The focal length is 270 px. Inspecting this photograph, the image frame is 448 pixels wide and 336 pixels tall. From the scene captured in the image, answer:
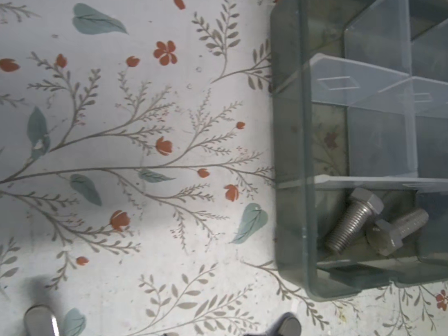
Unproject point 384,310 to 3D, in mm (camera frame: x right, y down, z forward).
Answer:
(137, 114, 229)

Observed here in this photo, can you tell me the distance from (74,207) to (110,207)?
0.02 m

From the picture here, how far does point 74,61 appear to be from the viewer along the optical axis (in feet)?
0.57

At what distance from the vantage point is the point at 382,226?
0.21 meters

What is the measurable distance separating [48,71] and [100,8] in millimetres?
51

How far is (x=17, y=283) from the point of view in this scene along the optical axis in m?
0.15

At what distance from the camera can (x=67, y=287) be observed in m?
0.15

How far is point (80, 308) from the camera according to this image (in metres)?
0.16

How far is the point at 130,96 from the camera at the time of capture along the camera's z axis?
18.3 cm

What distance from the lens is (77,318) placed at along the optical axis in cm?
15.4

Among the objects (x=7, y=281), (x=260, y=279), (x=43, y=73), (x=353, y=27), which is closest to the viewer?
(x=7, y=281)

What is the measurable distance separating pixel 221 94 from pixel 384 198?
0.17m

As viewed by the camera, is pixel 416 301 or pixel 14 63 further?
pixel 416 301

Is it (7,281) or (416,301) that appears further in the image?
(416,301)

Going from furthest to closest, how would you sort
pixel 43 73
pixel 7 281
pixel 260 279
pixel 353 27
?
pixel 353 27, pixel 260 279, pixel 43 73, pixel 7 281

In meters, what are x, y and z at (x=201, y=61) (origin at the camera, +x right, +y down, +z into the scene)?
(-0.016, -0.070, 0.204)

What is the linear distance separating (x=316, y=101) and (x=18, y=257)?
8.88 inches

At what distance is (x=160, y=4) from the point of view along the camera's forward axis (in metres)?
0.20

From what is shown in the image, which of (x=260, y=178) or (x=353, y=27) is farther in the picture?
(x=353, y=27)

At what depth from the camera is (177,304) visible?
6.86 inches

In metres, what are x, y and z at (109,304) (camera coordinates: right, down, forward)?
(-0.070, 0.079, 0.161)

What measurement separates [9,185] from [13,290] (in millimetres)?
55

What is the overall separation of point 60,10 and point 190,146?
11.0cm
